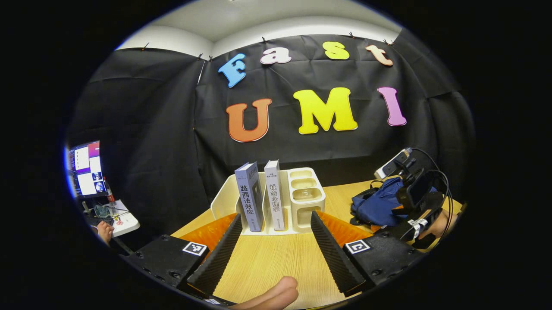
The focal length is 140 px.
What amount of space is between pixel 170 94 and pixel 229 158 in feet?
2.23

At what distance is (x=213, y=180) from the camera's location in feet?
2.84

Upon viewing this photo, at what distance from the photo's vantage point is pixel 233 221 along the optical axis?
121 mm

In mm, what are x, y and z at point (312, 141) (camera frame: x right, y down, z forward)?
(206, -99, 723)

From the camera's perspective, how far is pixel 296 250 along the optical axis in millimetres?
274

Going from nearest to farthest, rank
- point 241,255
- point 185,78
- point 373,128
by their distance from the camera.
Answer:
point 241,255, point 373,128, point 185,78

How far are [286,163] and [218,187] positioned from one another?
50.3 centimetres

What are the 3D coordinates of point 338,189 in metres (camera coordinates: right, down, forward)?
(0.337, 0.196, 0.658)

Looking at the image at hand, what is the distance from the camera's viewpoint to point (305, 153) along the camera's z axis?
28.83 inches

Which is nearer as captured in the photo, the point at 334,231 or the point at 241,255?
the point at 334,231

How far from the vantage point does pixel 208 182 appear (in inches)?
33.94

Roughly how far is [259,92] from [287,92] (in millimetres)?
180

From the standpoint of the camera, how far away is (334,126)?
2.230ft

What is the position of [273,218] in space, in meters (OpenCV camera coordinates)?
(-0.005, 0.211, 0.374)

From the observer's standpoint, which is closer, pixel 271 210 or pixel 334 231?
pixel 334 231

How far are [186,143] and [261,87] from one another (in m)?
0.64

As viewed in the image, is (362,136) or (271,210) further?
(362,136)

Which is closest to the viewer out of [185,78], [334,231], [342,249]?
[342,249]

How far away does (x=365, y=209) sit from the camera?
0.36 metres

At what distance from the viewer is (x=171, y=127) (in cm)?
66.6

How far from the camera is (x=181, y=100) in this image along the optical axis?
709mm

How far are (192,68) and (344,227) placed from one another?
4.370ft

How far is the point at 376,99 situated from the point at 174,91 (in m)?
1.30
